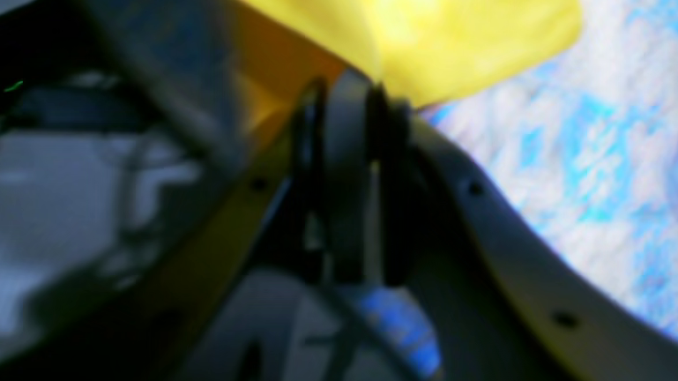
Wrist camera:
Guess how far point (617, 172) is from the lens. I need it in centimeters. 35.9 cm
Let me know the depth of point (470, 217). I need it in centimeters. 7.4 cm
Which of point (270, 207) and point (632, 104) is at the greater distance from the camera? Point (632, 104)
Range to point (650, 304), in centimeters? 38.0 cm
Measure how far point (270, 207) and point (665, 210) are from each other. I need it in centimeters. 44.5 cm
